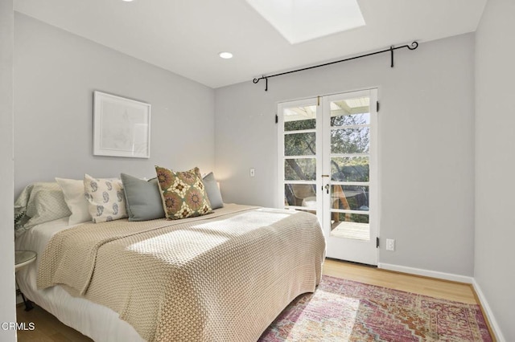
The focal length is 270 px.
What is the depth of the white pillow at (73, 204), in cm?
214.1
